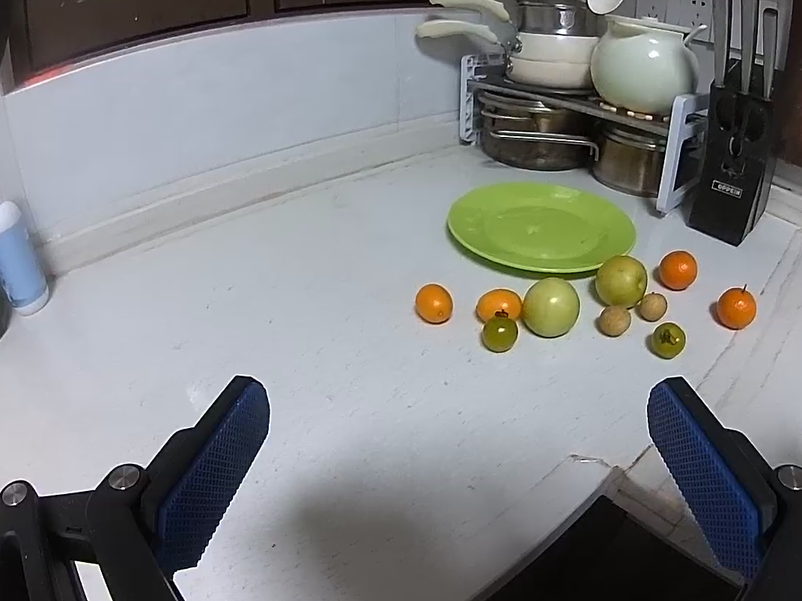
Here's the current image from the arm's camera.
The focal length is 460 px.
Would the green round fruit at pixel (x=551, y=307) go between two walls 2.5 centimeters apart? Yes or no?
No.

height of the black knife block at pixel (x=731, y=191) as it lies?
18.2 centimeters.

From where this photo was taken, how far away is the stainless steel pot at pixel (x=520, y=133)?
67.3 centimeters.

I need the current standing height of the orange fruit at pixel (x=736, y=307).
3.2 centimeters.

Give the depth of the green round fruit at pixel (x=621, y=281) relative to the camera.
39.5 centimeters.

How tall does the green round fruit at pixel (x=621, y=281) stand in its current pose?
4.6 centimeters.

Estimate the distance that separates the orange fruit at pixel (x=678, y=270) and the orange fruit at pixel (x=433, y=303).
24.7 centimeters.

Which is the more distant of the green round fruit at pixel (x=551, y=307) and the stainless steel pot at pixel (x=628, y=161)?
The stainless steel pot.

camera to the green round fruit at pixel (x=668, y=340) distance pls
34.8 centimeters.

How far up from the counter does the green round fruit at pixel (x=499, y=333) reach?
2.4 centimeters.

